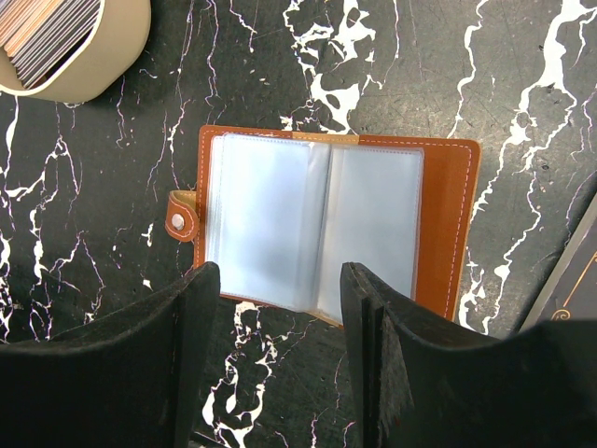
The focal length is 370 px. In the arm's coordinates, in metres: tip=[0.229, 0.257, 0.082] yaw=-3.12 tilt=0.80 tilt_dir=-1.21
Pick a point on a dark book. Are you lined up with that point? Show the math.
Dark book: pixel (566, 298)
Where the gripper would land if lowered vertically: (313, 245)
Error right in the image ≈ 0.125 m
Error up in the image ≈ -0.020 m
Image right, in the arm's axes = (cos(yaw), sin(yaw)) = (cos(-3.12), sin(-3.12)) = (-1.000, -0.022)
Image up, in the arm's axes = (-sin(yaw), cos(yaw)) = (0.022, -1.000)
Move = error right * image right + error up * image up = 0.125 * (-1.000, -0.022) + (-0.020) * (0.022, -1.000) = (-0.125, 0.017) m
Goal = tip + move = (0.229, 0.257) + (-0.125, 0.017) = (0.104, 0.274) m
Distance to move = sqrt((-0.125)^2 + 0.017^2) = 0.126 m
Lined up (within 0.02 m)? 0.126 >= 0.02, so no
